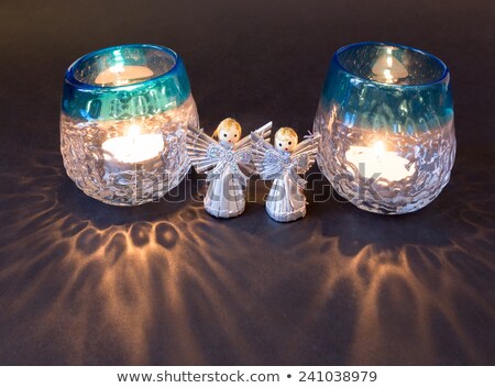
Question: Tell me the actual length of the small angel figurine located at (223, 165). (Unit: cm)
Answer: 5.6 cm.

Question: How long is the blue glass rim located at (121, 87), measured along its longest visible side? (Unit: cm)
Answer: 6.7 cm.

Question: How wide is the textured glass tumbler located at (386, 128), so I know how far to open the claw? (Unit: cm)
Answer: 7.6 cm.

Question: What's the straight distance from the textured glass tumbler located at (386, 128) over to the white candle located at (380, 162)? (Unit: cm)
Answer: 2.1 cm.

